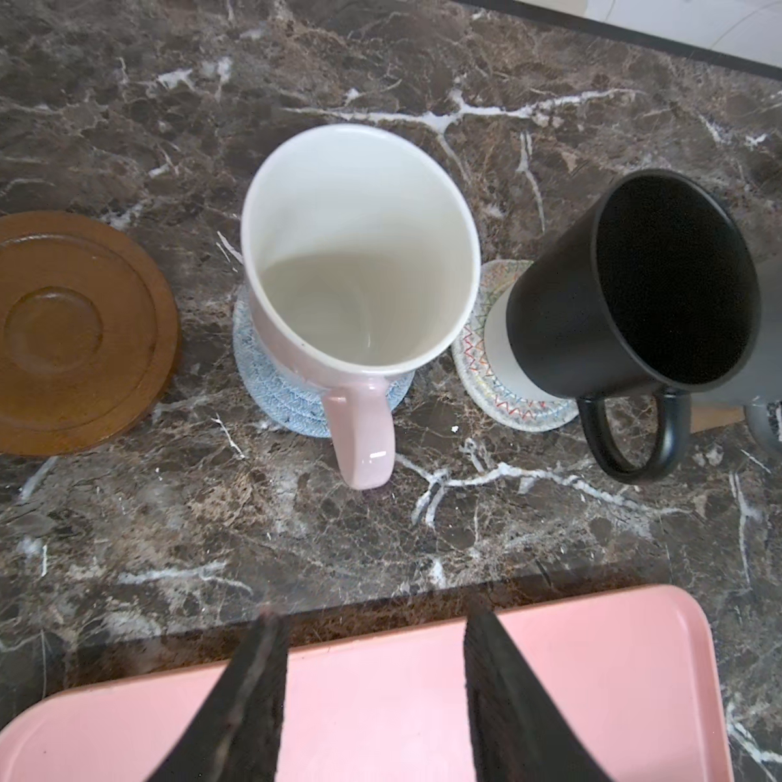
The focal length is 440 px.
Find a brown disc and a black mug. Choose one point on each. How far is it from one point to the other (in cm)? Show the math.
Brown disc: pixel (43, 321), depth ≈ 20.7 cm
Black mug: pixel (664, 270), depth ≈ 22.2 cm
Offset across the image ≈ 30.4 cm
Depth offset = 22.2 − 20.7 = 1.5 cm
Distance = √(offset across the image² + depth offset²) = √(30.4² + 1.5²) = 30.4 cm
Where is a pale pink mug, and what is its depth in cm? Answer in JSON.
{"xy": [351, 210], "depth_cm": 18.6}
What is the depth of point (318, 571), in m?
0.23
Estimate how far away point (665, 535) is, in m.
0.29
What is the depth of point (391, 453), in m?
0.16
